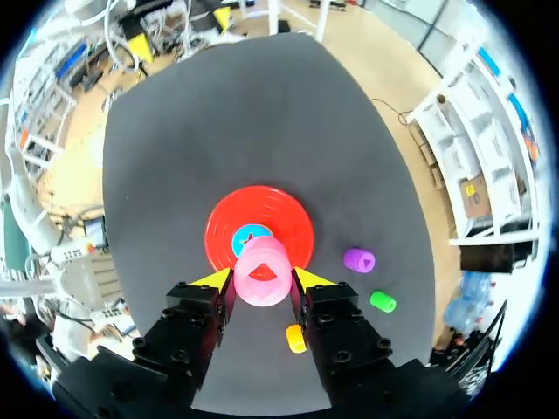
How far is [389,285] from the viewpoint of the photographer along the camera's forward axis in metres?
0.271

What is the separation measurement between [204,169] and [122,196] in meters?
0.209

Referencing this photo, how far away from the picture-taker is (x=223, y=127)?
32.6 cm

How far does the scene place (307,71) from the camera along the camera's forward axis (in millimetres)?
346

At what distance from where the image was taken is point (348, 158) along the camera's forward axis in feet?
1.016

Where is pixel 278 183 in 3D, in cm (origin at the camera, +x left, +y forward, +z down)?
(-1.6, 30.6, -3.3)

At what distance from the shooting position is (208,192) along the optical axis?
12.07 inches

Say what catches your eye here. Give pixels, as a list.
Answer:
- pink cylinder [262,271]

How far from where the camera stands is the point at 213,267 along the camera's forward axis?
286mm

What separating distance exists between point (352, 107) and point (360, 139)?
79mm

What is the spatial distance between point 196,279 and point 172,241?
0.081 meters

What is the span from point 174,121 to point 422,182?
4.907 feet

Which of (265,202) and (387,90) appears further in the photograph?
(387,90)

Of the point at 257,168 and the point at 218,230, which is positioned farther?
the point at 257,168

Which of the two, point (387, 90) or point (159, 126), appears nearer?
point (159, 126)

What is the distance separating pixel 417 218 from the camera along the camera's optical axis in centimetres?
28.7

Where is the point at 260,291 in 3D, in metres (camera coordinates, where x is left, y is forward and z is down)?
(0.004, 0.087, 0.045)

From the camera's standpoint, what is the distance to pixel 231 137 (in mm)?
322
